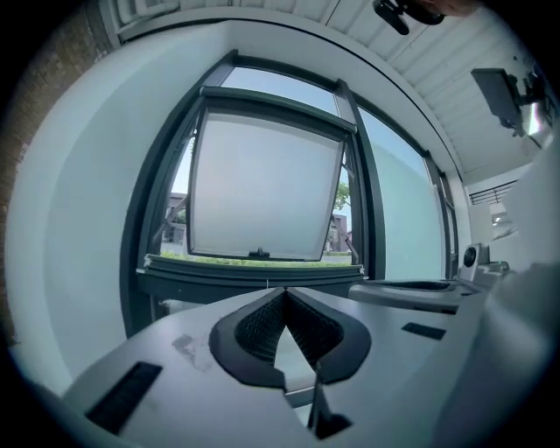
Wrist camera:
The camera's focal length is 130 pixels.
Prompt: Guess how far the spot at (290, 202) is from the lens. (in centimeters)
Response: 73.6

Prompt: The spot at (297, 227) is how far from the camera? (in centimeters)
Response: 77.7

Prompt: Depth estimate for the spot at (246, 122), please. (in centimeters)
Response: 58.5

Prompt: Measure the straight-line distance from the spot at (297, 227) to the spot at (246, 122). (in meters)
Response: 0.647

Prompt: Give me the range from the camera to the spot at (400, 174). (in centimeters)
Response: 85.3

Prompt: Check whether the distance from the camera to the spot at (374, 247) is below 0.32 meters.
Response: No.

